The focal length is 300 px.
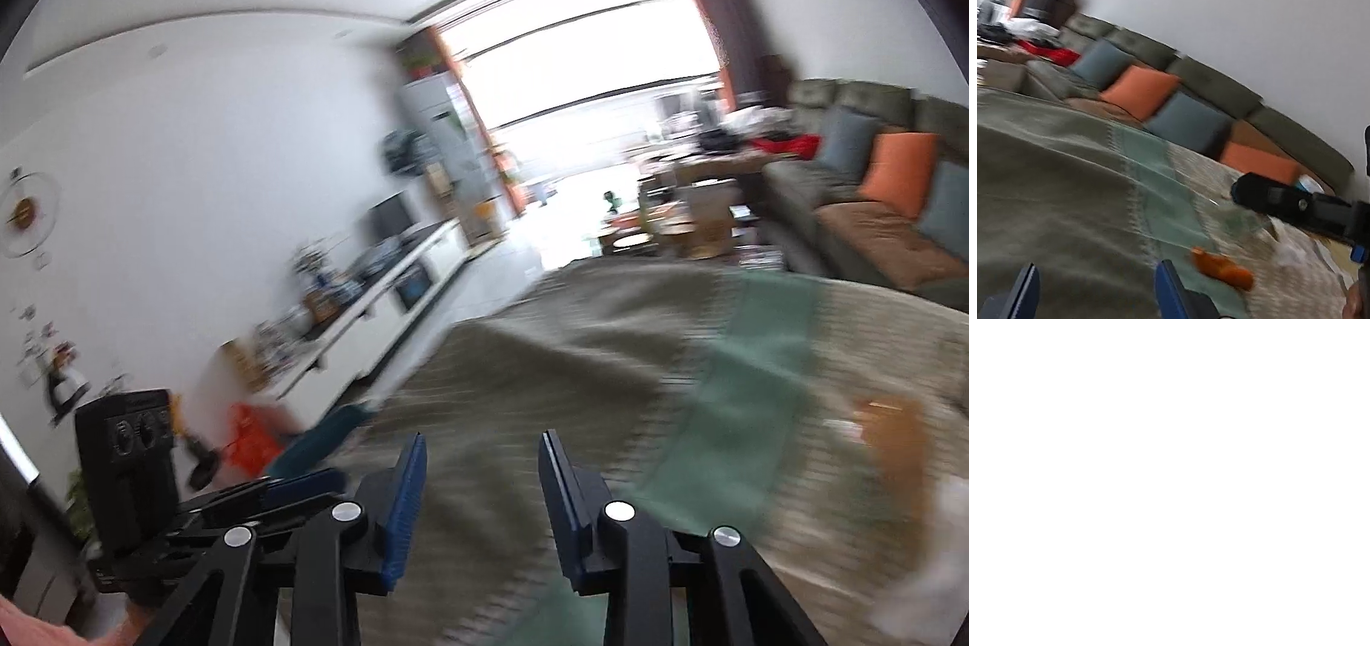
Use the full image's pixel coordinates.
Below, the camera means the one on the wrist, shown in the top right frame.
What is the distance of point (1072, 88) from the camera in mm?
1755

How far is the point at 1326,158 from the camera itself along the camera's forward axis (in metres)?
1.527

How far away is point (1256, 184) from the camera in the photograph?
15.2 centimetres

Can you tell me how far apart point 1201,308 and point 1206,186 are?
35.6cm

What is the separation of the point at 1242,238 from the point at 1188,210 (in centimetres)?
7.5

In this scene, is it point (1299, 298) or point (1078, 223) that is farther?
point (1299, 298)

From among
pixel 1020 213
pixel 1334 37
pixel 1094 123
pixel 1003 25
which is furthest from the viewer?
pixel 1003 25

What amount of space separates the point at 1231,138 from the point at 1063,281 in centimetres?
160.1

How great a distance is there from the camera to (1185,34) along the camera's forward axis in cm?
223.3

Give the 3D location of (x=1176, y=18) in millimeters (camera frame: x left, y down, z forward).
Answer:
(-74, -1149, 2287)

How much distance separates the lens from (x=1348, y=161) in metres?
1.532

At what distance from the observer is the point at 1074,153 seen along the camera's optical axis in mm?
293

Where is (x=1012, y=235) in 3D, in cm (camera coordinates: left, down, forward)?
(9.8, 4.7, 16.2)

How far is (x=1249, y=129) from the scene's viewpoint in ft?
5.501

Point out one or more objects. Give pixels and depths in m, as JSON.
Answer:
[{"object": "cloth-covered worktop", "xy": [1001, 180], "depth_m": 0.207}]

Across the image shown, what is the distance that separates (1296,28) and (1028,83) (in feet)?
6.210

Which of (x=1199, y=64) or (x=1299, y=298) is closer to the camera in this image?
(x=1299, y=298)

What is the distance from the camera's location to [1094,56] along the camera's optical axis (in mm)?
2156
